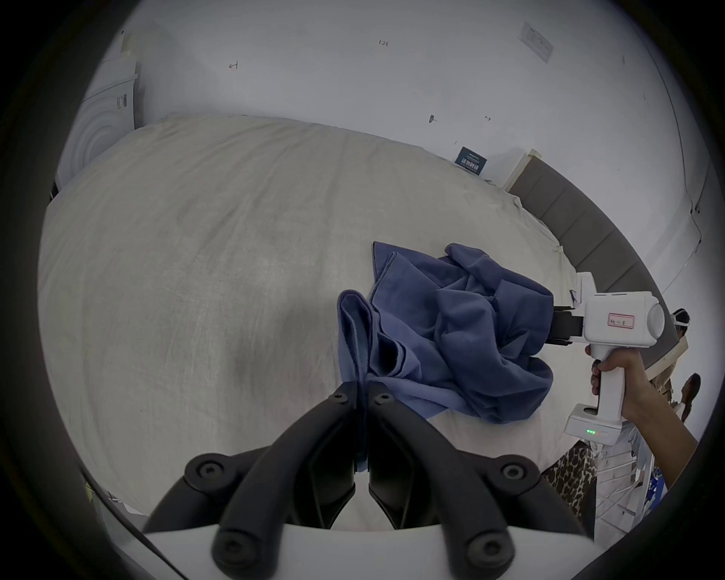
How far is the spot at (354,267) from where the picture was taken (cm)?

about 26.4 cm

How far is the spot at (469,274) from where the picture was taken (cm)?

about 29.6 cm

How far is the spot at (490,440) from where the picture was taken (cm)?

about 17.9 cm

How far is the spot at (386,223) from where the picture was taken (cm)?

about 34.3 cm

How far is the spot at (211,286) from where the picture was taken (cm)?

about 18.9 cm

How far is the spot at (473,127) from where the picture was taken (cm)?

about 78.5 cm

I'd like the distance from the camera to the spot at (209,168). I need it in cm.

about 30.3 cm

